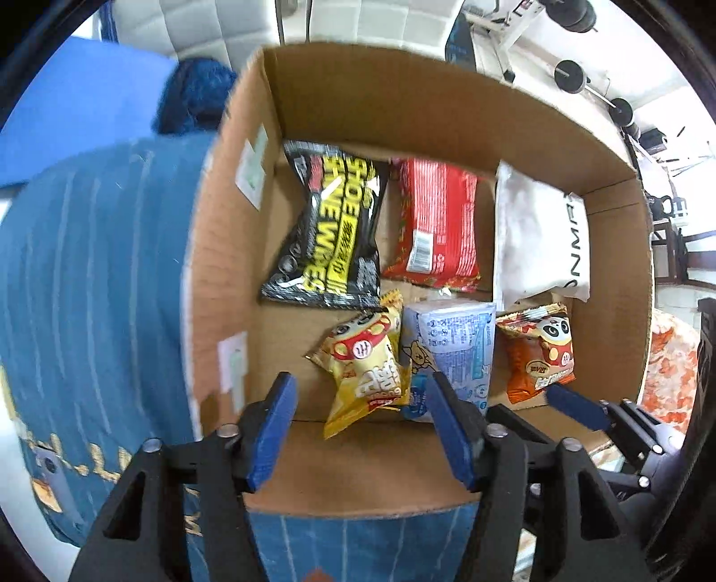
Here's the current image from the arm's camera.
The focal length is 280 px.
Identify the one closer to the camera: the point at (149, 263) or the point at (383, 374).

The point at (383, 374).

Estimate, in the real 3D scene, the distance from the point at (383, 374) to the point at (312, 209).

4.5 inches.

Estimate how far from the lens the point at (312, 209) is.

6.8 inches.

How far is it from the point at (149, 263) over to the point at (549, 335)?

12.7 inches.

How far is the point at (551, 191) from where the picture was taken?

6.6 inches.

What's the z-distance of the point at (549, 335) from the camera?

6.7 inches.

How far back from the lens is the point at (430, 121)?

6.5 inches.

